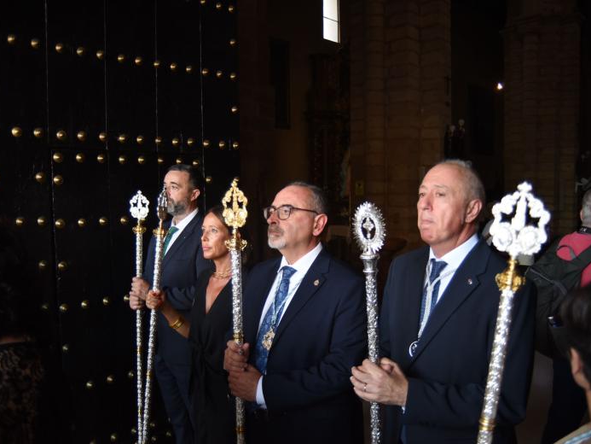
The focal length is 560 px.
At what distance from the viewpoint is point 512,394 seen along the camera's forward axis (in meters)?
2.04

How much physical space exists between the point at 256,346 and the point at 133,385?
1.57 m

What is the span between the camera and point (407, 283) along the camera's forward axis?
2.47 meters

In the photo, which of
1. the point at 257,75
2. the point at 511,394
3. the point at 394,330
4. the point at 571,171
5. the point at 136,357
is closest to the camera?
the point at 511,394

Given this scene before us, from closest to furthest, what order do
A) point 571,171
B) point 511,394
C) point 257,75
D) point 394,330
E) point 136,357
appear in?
point 511,394
point 394,330
point 136,357
point 257,75
point 571,171

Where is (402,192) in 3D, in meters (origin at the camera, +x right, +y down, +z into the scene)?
(1.88, -0.52, 9.72)

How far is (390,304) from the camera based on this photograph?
100 inches

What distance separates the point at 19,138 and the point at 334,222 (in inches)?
512

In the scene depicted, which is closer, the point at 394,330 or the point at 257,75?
the point at 394,330

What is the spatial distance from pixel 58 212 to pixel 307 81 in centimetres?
1429

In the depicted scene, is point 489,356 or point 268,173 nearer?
point 489,356

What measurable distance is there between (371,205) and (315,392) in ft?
3.04

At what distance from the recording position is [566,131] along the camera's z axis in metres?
14.6

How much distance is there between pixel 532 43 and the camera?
47.7ft

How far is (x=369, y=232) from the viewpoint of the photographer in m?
2.02

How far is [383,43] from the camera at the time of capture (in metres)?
9.76

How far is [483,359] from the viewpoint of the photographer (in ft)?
7.06

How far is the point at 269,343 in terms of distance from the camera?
2.72 m

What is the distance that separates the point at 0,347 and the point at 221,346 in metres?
1.76

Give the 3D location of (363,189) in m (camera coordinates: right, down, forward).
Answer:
(1.23, -0.57, 9.98)

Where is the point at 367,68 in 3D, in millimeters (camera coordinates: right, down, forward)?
(1262, -2695, 9765)

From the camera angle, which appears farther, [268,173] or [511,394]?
[268,173]

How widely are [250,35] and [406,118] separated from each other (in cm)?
332
